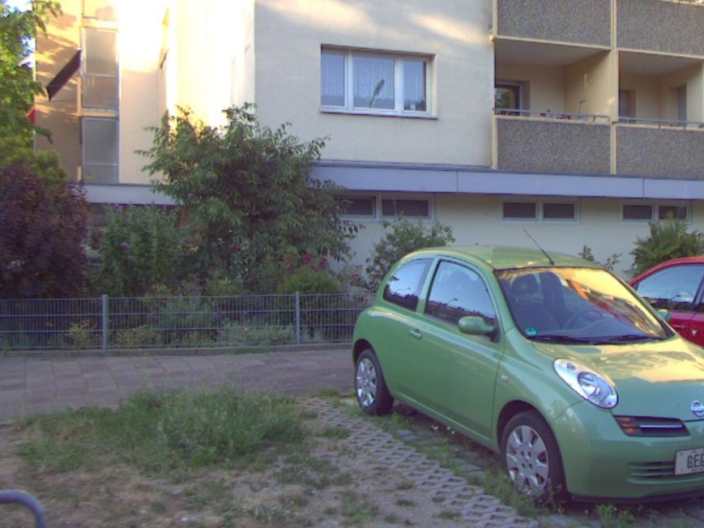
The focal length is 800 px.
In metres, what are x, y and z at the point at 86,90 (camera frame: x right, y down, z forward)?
(-8.49, -5.36, 25.78)

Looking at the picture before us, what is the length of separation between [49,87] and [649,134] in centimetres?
2075

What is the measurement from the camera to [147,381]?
8.41 meters

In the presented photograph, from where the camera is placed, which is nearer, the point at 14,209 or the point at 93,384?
the point at 93,384

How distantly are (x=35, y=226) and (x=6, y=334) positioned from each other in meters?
2.38

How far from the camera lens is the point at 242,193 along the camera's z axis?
13.7m

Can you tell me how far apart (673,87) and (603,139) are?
3873 mm

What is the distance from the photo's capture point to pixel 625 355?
199 inches

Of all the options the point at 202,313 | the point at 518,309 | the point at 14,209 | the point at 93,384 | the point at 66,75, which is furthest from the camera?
the point at 66,75

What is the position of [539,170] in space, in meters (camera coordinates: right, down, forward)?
(3.81, -1.83, 16.19)

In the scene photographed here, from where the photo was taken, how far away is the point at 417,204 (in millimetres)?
16283

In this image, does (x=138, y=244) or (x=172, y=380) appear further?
(x=138, y=244)

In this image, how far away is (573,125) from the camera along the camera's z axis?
16805 millimetres

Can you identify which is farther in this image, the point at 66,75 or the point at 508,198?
the point at 66,75

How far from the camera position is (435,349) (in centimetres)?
615

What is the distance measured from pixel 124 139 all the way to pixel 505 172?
13617 millimetres

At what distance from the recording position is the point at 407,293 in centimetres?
708

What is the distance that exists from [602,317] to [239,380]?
377cm

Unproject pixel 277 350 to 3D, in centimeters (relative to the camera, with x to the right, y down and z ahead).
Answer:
(-96, 106, 1037)

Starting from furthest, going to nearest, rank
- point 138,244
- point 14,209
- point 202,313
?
point 138,244, point 202,313, point 14,209

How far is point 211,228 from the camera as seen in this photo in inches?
545

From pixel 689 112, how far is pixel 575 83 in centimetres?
305

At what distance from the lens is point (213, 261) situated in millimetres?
12176
